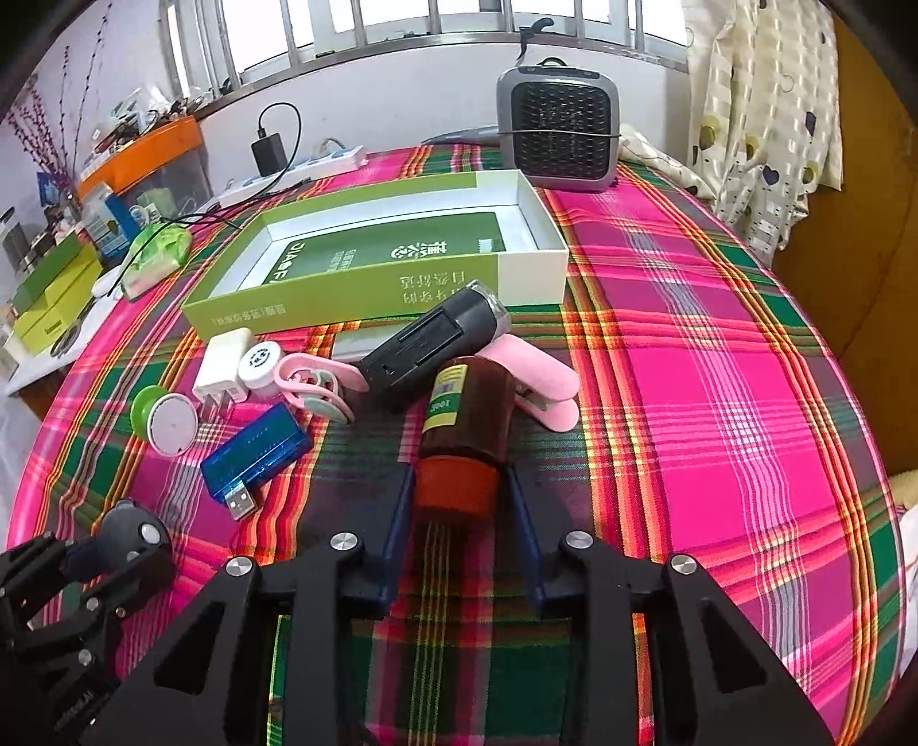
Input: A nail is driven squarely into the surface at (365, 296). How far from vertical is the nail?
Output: 90 degrees
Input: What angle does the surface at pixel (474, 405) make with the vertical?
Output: 75 degrees
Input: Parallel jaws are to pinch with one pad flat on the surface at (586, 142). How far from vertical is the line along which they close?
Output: 86 degrees
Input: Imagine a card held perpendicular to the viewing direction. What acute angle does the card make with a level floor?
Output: 41 degrees
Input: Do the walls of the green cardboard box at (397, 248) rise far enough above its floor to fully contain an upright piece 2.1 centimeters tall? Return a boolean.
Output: true
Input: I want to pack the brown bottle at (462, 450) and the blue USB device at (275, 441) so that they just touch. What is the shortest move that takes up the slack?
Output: 5.4 centimeters
